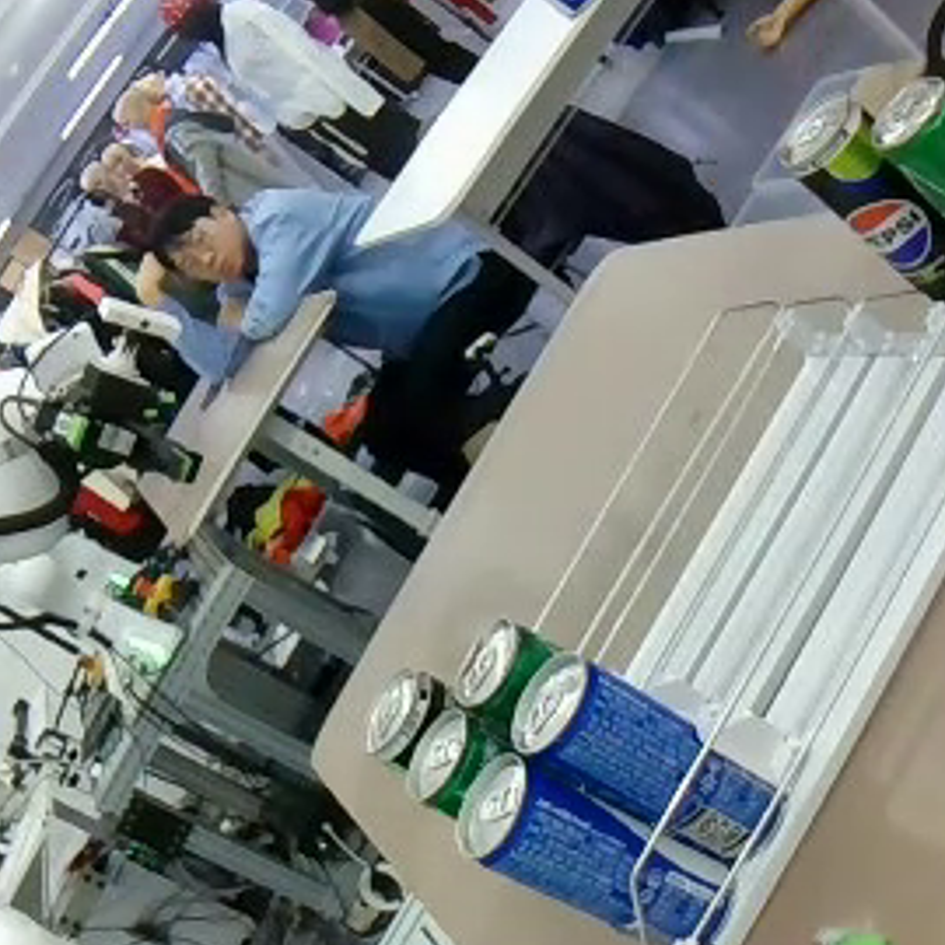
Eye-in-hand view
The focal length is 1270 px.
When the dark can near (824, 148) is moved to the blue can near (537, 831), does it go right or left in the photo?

Left.

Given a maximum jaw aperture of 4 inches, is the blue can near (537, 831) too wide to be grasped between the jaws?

No.

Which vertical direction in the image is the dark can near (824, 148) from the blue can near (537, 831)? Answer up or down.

Up.

